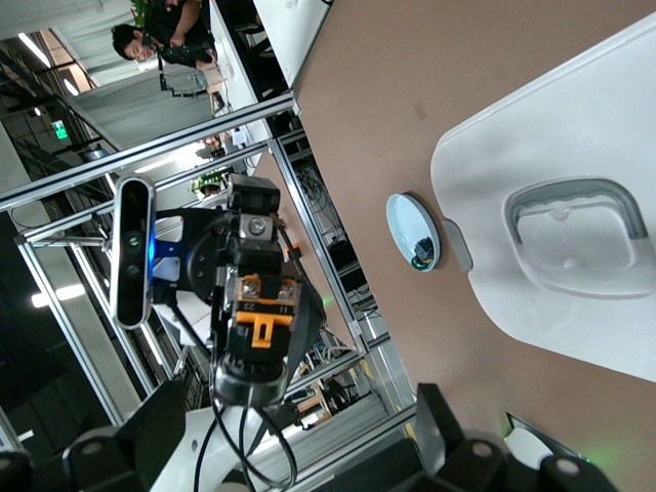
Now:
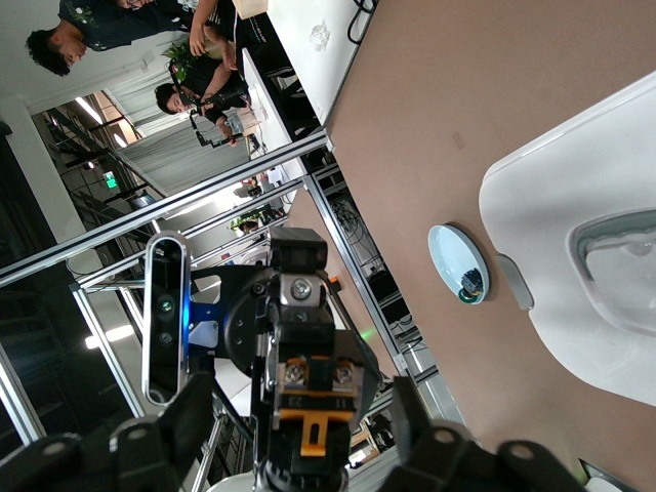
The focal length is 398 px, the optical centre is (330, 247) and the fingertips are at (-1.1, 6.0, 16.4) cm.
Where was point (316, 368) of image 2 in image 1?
[266, 283]
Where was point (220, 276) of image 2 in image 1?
[183, 217]
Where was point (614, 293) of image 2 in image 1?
[538, 255]
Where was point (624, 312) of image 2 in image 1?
[545, 272]
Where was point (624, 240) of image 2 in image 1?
[549, 207]
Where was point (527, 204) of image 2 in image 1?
[471, 171]
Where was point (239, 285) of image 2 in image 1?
[201, 226]
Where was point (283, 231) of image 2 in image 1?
[243, 178]
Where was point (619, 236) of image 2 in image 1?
[545, 203]
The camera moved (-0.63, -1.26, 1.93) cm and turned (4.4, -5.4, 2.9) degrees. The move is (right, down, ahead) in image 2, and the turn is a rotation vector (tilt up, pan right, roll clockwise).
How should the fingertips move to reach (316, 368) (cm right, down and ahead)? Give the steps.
In image 1: (266, 283)
Lens distortion: small
Corrected for the turn = (266, 283) rotated by (-4.4, 5.4, -2.9) degrees = (306, 316)
Disparity in y = 316 - 368 = -52 px
Pixels from centre = 316 - 247 = 69 px
Depth = (focal length × move down - pixels from centre × move ahead) / disparity = (398 × (-1.26) - 69 × 1.93) / (-52) = (-501.48 - 133.17) / (-52) = -634.65 / (-52) = 12.2 cm
Right of the camera = (x - centre x) × depth / focal length = (316 - 330) × 12.2 / 398 = -0.4 cm
Down from the camera = (y - centre y) × depth / focal length = (368 - 247) × 12.2 / 398 = 3.7 cm
From the fingertips = (right, down, depth) - fingertips = (-0.4, 3.7, 12.2) - (-1.1, 6.0, 16.4) = (0.7, -2.3, -4.2) cm
Between the fingers? no
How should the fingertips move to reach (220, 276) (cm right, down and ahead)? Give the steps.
In image 1: (183, 217)
Lens distortion: small
Corrected for the turn = (183, 217) rotated by (-4.4, 5.4, -2.9) degrees = (224, 254)
Disparity in y = 254 - 276 = -22 px
Pixels from centre = 254 - 247 = 7 px
Depth = (focal length × move down - pixels from centre × move ahead) / disparity = (398 × (-1.26) - 7 × 1.93) / (-22) = (-501.48 - 13.51) / (-22) = -514.99 / (-22) = 23.4 cm
Right of the camera = (x - centre x) × depth / focal length = (220 - 330) × 23.4 / 398 = -6.5 cm
Down from the camera = (y - centre y) × depth / focal length = (276 - 247) × 23.4 / 398 = 1.7 cm
From the fingertips = (right, down, depth) - fingertips = (-6.5, 1.7, 23.4) - (-1.1, 6.0, 16.4) = (-5.4, -4.3, 7.0) cm
Between the fingers? no
